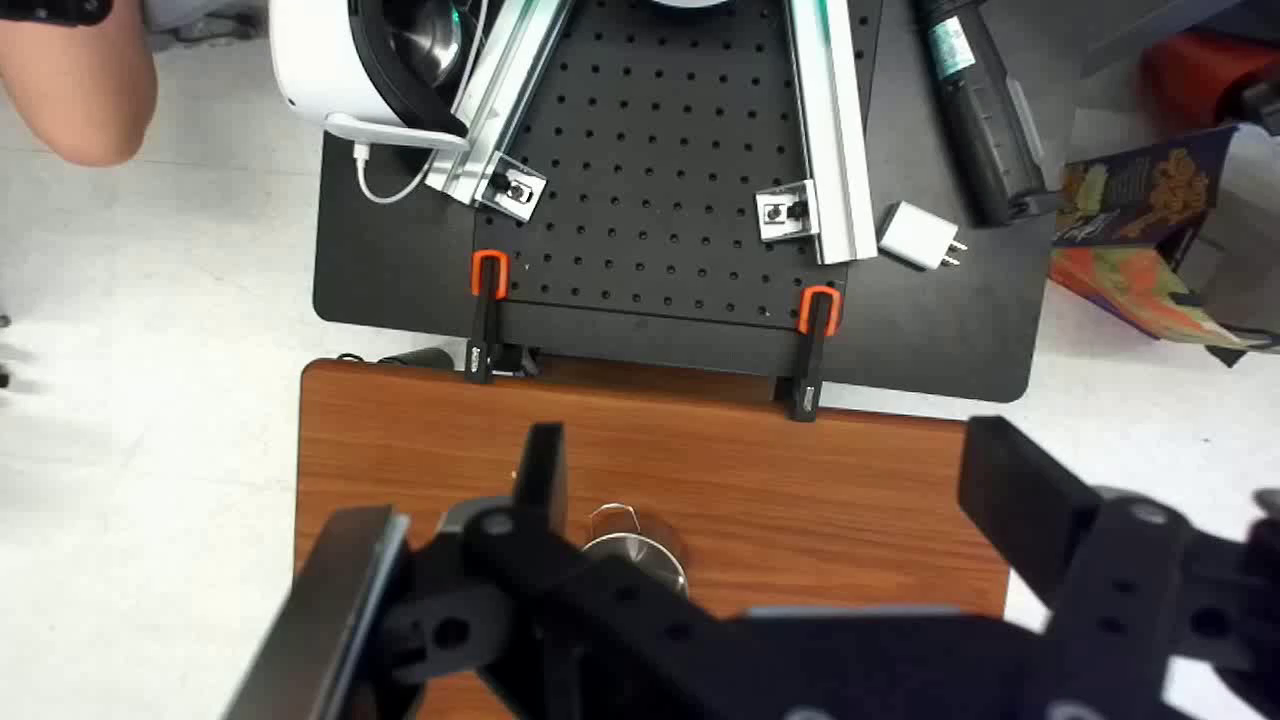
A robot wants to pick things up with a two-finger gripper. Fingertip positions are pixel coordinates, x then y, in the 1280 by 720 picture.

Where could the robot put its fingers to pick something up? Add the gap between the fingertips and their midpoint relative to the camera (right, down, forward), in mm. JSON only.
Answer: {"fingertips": [[467, 313], [513, 321]], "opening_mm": 38, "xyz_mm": [-123, -37, 600]}

